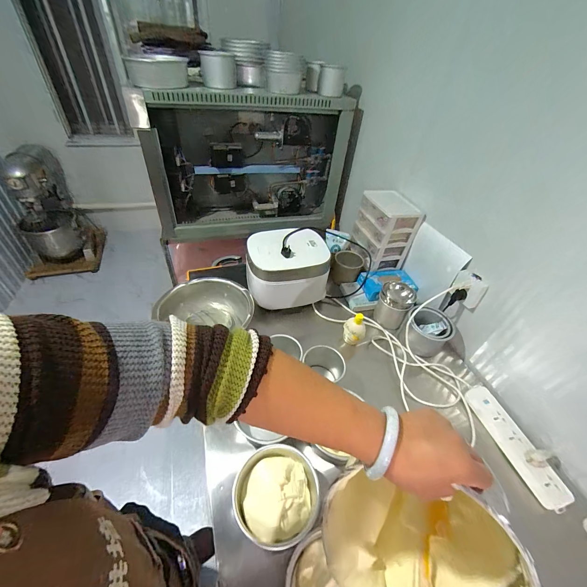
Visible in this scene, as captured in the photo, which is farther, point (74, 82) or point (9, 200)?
point (74, 82)

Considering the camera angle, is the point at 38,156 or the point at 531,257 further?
the point at 38,156

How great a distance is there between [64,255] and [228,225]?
4.946ft

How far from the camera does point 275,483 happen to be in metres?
0.527

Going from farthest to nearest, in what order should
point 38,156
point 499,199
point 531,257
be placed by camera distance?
point 38,156 > point 499,199 > point 531,257

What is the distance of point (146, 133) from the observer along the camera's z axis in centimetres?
97.6

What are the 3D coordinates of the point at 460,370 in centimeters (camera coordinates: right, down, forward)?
(51.8, 23.9, 85.6)

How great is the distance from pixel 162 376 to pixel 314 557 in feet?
1.579

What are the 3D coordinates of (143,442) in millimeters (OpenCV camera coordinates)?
(-638, 632, 1173)

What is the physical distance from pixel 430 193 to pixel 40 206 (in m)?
2.319

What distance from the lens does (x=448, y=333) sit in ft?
2.631

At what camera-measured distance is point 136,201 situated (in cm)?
233.2

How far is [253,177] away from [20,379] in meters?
1.261

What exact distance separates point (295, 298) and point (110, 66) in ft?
6.286

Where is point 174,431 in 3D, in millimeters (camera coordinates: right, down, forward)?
(-521, 604, 1212)

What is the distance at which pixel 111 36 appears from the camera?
68.71 inches

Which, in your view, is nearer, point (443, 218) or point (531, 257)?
point (531, 257)

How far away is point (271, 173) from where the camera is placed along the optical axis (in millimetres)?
1290

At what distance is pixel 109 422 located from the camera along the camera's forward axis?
22.2 centimetres

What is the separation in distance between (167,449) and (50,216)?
1.735 metres

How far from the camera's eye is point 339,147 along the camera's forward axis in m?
1.203

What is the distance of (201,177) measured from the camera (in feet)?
3.962

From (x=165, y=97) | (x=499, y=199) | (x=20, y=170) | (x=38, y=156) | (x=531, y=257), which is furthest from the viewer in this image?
(x=38, y=156)
